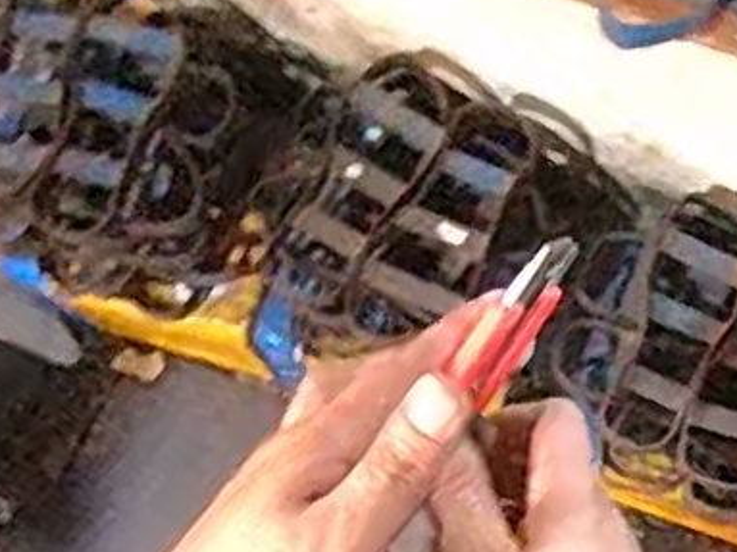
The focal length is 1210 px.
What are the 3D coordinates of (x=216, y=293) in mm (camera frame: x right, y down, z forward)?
(-143, 18, 1214)

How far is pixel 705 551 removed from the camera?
1.342 metres

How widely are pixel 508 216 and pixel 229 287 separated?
0.280 metres

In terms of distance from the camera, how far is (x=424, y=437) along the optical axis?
14.31 inches

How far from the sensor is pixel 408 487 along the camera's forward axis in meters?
0.368

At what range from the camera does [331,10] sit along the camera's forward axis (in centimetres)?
109.7

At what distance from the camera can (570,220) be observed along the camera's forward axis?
118.3 centimetres

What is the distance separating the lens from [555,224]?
1180 mm

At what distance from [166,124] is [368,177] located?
0.180 m

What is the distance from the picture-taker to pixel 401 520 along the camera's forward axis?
0.372 metres

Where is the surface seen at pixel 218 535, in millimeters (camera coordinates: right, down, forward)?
(-45, 81, 386)

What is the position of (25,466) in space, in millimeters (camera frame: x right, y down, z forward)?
(-373, 213, 1421)

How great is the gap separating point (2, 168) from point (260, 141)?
0.218m

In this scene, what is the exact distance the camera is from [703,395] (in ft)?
3.345

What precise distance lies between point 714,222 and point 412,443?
832mm

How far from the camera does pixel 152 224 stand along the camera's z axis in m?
1.133
